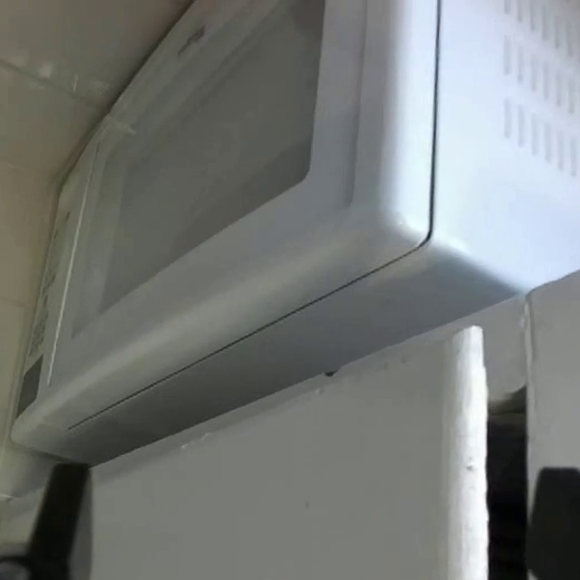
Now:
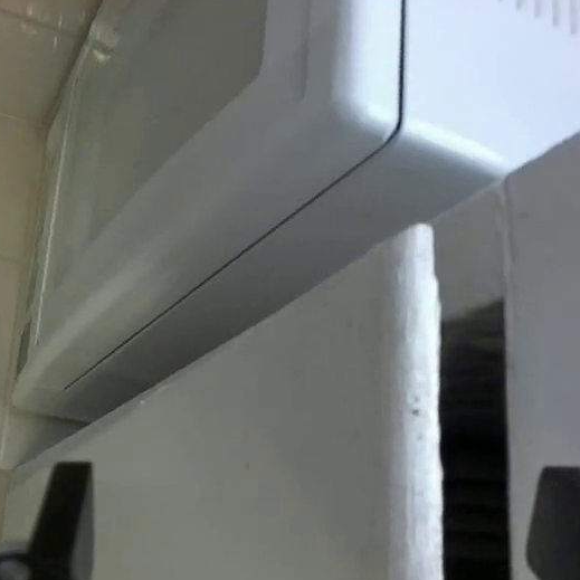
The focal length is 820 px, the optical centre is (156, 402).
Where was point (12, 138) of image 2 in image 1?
[25, 191]
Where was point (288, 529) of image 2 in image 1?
[349, 556]
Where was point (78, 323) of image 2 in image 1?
[102, 370]
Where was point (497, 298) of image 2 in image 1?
[522, 386]
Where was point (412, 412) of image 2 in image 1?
[467, 468]
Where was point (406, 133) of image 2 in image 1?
[434, 242]
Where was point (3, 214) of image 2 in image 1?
[12, 260]
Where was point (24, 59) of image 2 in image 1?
[47, 123]
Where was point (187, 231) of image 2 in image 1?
[228, 302]
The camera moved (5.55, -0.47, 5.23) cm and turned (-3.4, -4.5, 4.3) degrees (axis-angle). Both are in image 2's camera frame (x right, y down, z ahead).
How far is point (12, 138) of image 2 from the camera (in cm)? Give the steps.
Match in image 1: (25, 191)
Lens distortion: small
With the camera's turn undone = (25, 191) rotated by (3.4, 4.5, -4.3) degrees = (71, 149)
Shift in x = 71 - 12 = 59 px
Pixels from centre = 71 - 156 = -85 px
Depth = (focal length * move right - pixels from centre * move ahead) / shift = (820 * 5.55 - (-85) * 5.23) / 59 = (4551 - (-444.55)) / 59 = 4995.55 / 59 = 84.7 cm
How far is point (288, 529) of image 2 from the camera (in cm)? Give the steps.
Match in image 1: (349, 556)
Lens distortion: small
With the camera's turn undone = (349, 556) rotated by (3.4, 4.5, -4.3) degrees = (426, 492)
Shift in x = 426 - 288 = 138 px
Pixels from centre = 426 - 156 = 270 px
Depth = (focal length * move right - pixels from centre * move ahead) / shift = (820 * 5.55 - 270 * 5.23) / 138 = (4551 - 1412.1) / 138 = 3138.9 / 138 = 22.7 cm
